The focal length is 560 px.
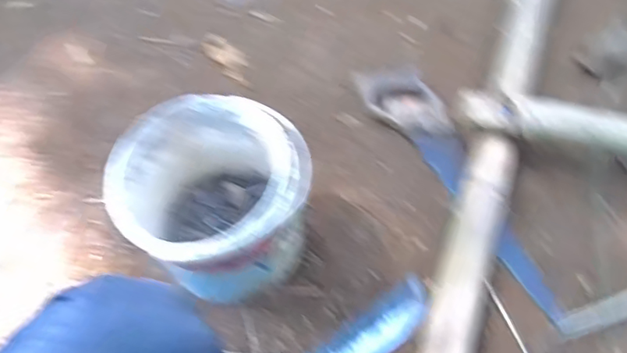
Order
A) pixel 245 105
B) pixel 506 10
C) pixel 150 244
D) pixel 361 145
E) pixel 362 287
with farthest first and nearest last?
pixel 506 10 > pixel 361 145 > pixel 362 287 > pixel 245 105 > pixel 150 244

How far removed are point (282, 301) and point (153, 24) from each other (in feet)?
1.673

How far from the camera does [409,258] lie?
2.298ft

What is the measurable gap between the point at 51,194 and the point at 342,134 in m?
0.418

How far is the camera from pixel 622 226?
711 millimetres

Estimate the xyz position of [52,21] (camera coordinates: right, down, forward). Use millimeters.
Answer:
(-426, -253, 909)

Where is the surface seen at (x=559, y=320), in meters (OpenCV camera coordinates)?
(0.274, 0.160, 0.621)

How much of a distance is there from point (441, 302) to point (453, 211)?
126 mm

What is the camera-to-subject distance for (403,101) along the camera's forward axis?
0.808 metres

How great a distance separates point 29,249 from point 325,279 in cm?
40.6

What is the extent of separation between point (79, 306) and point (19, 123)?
608 millimetres

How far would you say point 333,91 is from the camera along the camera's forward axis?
844mm

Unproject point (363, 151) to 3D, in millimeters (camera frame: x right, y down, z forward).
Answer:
(68, -34, 770)

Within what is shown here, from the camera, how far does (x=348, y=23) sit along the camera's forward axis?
906 millimetres

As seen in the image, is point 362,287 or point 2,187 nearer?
point 362,287

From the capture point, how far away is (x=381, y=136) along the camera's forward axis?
2.581ft

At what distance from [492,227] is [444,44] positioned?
1.175 ft

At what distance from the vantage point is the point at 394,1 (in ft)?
3.015

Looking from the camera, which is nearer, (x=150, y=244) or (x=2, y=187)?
(x=150, y=244)

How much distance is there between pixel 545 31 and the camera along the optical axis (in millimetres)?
827

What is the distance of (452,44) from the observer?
2.937 feet

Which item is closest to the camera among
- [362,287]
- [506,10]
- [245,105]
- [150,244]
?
[150,244]

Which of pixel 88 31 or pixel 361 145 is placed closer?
pixel 361 145
